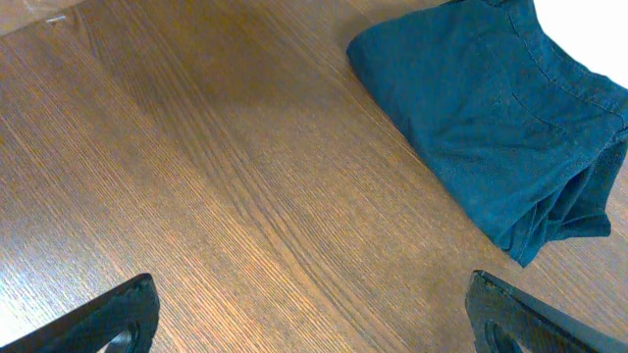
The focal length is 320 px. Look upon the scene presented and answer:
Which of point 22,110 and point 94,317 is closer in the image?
point 94,317

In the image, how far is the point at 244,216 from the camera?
11.20 inches

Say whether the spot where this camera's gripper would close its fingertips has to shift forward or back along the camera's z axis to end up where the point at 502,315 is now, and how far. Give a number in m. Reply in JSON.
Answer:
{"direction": "back", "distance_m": 0.018}

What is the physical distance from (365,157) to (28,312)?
0.304m

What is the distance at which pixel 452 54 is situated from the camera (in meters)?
0.328

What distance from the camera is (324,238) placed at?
0.942 ft

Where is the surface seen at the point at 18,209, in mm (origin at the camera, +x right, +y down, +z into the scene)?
(-246, 26, 260)

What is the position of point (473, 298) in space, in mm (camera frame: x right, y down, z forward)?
(46, 35, 93)

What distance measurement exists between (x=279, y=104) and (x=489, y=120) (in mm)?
212

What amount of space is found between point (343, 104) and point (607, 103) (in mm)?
283

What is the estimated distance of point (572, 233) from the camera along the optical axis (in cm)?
29.5

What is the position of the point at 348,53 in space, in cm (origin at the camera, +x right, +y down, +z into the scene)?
(3.6, -13.5, 34.6)

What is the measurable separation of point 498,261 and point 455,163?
103mm

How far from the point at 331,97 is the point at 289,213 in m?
0.137

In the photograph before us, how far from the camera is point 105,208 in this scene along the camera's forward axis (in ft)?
0.887

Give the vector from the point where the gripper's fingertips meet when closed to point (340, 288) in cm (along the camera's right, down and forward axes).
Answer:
(2.3, 6.2, 17.8)

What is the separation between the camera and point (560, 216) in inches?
11.51

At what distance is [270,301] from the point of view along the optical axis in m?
0.261

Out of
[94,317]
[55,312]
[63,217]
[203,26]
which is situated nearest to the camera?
[94,317]

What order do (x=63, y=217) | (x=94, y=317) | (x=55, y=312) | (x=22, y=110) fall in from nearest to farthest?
1. (x=94, y=317)
2. (x=55, y=312)
3. (x=63, y=217)
4. (x=22, y=110)

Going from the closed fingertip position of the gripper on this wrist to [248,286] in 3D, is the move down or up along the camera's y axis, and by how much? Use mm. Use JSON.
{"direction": "down", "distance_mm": 57}

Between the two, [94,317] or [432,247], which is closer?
[94,317]

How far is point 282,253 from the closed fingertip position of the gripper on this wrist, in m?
0.187

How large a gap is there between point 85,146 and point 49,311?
0.139 meters

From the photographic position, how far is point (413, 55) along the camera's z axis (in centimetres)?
32.0

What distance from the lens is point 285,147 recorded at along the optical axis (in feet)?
1.036

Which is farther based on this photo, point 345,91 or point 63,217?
point 345,91
